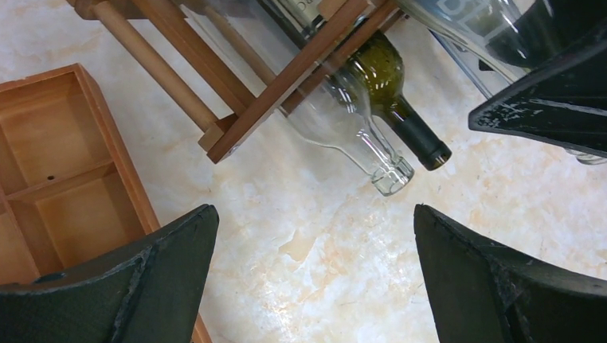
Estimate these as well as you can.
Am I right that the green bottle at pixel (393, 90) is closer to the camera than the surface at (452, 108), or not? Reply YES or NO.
YES.
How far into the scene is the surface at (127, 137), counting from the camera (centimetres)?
~34.5 cm.
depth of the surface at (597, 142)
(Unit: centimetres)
~16.6 cm.
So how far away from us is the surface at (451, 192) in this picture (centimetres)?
~42.4 cm.
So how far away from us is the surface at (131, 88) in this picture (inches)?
~13.8 in.
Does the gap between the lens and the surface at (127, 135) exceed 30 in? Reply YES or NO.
NO.
